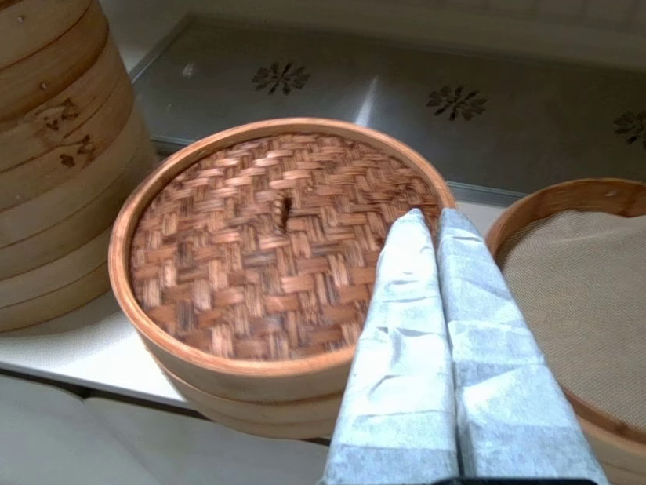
From where the camera stands, is the spot at pixel x=640, y=278 or the shallow steamer basket located at x=255, y=389 closer?
It's the shallow steamer basket located at x=255, y=389.

From where this photo was taken, how far away is the spot at pixel x=277, y=342?
About 34.8 cm from the camera.

What's the depth of the spot at pixel x=494, y=92 in this frame?
70.4 cm or so.

